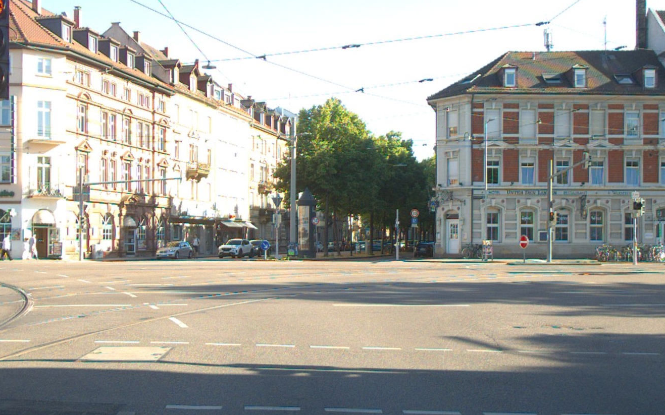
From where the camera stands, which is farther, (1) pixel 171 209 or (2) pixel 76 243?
(1) pixel 171 209

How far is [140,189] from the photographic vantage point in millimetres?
70817

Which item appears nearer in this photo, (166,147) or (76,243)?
(76,243)

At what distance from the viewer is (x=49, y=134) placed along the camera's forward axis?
5770 cm

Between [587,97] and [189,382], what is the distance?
55337mm

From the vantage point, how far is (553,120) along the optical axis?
58.8 metres

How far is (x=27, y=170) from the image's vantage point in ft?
185

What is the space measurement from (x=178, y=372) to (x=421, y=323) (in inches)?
237

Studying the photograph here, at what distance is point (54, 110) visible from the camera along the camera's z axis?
190 feet

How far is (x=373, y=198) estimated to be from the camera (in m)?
75.3

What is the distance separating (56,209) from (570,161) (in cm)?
3685

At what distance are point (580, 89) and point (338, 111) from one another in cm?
2049

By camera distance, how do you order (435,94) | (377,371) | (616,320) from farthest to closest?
(435,94) → (616,320) → (377,371)

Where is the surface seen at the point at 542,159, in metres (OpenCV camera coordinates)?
(14.89, -3.27, 58.74)

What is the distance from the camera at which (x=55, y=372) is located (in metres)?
8.06

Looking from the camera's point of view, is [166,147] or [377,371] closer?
[377,371]

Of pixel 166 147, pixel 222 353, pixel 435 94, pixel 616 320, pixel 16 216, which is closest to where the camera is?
pixel 222 353

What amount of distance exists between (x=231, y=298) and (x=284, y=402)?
10.9 metres

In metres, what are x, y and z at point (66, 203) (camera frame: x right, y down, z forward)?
(-19.23, -0.25, 58.33)

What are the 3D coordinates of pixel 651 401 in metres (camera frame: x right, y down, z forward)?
(3.01, 1.75, 7.79)

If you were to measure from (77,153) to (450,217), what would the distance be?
27.9 meters

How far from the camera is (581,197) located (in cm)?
5878

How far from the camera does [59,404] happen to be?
266 inches
